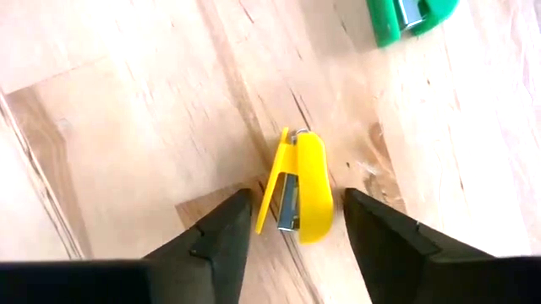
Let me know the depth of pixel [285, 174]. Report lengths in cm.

About 10.4 cm

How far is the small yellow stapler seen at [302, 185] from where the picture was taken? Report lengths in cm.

About 9.3 cm

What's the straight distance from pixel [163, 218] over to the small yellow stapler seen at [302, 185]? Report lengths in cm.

About 6.3 cm

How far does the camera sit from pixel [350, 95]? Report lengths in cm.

About 10.8 cm

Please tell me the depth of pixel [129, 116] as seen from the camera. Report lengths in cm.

About 10.8 cm

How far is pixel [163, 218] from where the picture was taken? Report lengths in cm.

About 11.5 cm

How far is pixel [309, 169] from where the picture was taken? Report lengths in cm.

About 9.2 cm

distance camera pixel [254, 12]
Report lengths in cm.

About 10.3 cm

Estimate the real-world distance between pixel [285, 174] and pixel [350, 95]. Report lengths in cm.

About 4.0 cm

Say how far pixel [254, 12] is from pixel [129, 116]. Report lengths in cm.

About 6.3 cm

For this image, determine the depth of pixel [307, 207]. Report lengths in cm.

About 9.4 cm

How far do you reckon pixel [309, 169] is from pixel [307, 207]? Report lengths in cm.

About 1.3 cm

